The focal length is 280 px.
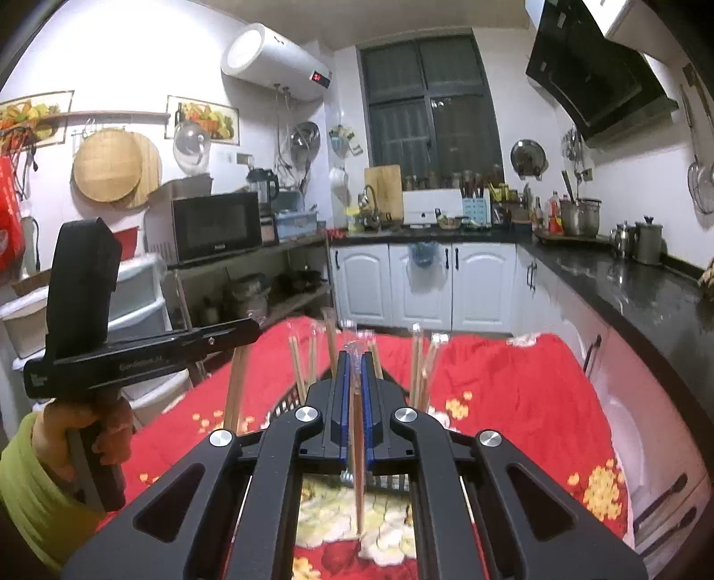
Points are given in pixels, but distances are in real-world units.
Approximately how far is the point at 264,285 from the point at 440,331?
117.2 cm

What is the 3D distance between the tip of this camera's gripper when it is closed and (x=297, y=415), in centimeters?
5.3

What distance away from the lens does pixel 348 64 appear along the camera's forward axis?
1.946 meters

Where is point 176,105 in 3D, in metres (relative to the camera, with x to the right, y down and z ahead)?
(-1.001, -1.043, 1.014)

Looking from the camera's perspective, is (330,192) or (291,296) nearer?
(291,296)

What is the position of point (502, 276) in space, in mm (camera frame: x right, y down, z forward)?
(896, -98, 1499)

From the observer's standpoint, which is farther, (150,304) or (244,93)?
(244,93)

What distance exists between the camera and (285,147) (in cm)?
190.1

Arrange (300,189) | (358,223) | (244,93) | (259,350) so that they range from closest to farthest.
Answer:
(259,350) → (244,93) → (300,189) → (358,223)

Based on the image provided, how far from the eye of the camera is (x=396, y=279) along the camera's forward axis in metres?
1.799

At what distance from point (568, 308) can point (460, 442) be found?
785mm

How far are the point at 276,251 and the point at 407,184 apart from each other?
4.402ft

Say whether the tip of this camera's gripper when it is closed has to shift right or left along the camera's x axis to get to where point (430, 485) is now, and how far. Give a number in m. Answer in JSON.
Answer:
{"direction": "right", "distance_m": 0.017}

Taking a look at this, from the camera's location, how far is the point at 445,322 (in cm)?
175.8

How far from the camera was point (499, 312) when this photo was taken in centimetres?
157.3

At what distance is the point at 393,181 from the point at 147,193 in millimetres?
1805

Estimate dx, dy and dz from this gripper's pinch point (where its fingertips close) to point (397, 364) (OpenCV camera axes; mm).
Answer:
(88, 114, 428)

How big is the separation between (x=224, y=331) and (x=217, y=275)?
4.952ft

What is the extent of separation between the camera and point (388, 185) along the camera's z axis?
2.152 m

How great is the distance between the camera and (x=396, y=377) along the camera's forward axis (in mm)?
513

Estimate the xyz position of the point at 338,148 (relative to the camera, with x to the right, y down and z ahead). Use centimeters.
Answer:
(-14.5, -123.0, 211.0)

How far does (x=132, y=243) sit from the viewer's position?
2.490 feet

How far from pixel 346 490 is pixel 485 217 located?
6.790 feet

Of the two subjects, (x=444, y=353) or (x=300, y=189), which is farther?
(x=300, y=189)

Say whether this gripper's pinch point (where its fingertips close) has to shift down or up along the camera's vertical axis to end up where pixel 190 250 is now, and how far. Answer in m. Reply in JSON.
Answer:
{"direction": "up", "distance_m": 0.202}

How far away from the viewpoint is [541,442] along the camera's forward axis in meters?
0.279

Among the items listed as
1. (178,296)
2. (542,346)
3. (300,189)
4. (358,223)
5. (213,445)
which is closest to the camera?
(213,445)
